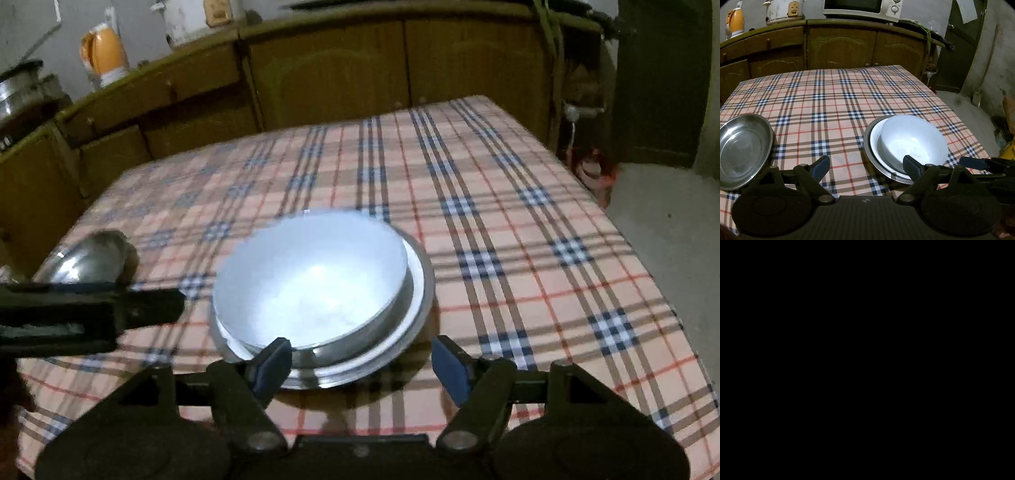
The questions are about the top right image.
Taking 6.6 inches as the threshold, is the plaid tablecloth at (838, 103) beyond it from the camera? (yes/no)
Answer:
Yes.
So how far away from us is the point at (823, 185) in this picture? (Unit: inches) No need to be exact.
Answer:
Looks like 9 inches.
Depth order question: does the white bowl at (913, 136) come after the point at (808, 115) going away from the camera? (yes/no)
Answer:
No.
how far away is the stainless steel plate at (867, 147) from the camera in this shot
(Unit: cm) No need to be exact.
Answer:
The camera is 24 centimeters from the stainless steel plate at (867, 147).
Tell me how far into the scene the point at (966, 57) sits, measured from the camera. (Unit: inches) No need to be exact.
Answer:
Roughly 59 inches from the viewpoint.
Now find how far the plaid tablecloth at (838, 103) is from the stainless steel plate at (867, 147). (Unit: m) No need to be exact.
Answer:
0.22 meters or so.
